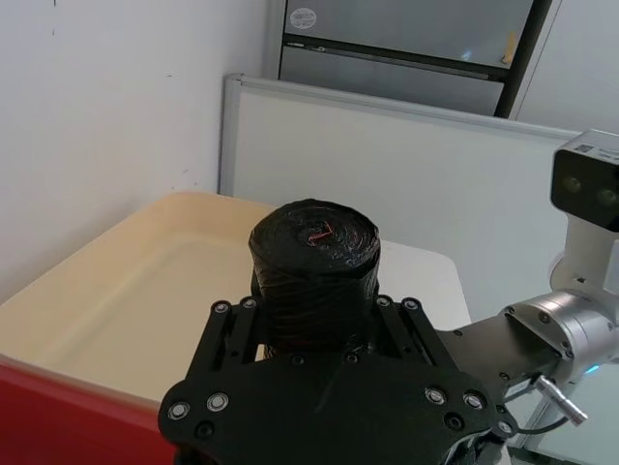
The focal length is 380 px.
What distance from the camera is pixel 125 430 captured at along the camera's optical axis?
9.84 inches

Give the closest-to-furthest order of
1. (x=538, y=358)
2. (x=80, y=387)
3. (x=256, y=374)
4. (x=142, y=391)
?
(x=256, y=374)
(x=538, y=358)
(x=80, y=387)
(x=142, y=391)

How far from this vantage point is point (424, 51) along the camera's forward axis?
93.6 centimetres

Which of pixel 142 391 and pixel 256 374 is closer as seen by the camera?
pixel 256 374

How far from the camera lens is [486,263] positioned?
87.1 cm

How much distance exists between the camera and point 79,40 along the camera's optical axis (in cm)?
37.0

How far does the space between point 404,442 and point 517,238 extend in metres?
0.85

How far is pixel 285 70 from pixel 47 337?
83.9 centimetres

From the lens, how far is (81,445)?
26.3 cm

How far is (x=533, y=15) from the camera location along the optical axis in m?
0.87

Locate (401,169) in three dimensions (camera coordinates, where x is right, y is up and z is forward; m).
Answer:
(0.194, 0.123, 0.813)

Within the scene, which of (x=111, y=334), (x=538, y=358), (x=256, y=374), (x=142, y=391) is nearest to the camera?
(x=256, y=374)

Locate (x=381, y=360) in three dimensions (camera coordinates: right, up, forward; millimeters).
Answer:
(25, -47, 132)

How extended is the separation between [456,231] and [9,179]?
0.79 metres

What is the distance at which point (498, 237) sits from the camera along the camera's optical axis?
0.84 metres

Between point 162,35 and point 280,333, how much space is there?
50.1cm

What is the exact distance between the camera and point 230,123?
2.670 feet

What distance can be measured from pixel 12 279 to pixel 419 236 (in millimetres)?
735

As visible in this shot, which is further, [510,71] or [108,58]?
[510,71]

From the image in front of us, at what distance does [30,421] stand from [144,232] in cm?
29.0

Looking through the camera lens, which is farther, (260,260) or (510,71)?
(510,71)

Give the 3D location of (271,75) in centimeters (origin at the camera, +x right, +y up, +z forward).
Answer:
(-10.4, 39.4, 99.0)

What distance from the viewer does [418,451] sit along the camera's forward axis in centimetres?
10.4
